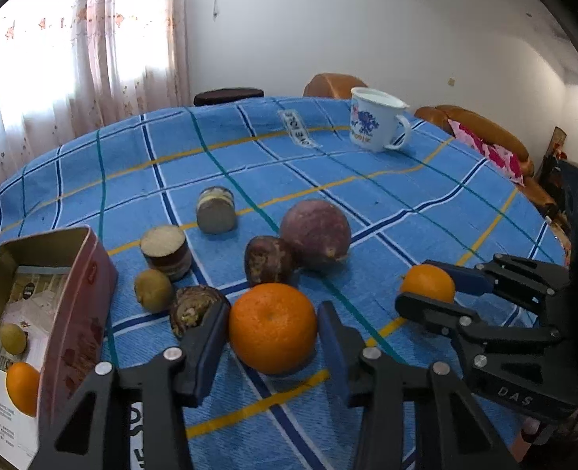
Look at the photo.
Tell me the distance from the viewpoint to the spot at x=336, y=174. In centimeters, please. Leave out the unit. 29.3
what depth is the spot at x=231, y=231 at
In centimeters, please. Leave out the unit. 20.3
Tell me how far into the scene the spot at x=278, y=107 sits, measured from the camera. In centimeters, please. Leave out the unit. 37.4
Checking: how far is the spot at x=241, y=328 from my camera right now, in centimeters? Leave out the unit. 10.4
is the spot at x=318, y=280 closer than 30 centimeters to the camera Yes
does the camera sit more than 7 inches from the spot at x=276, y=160 Yes
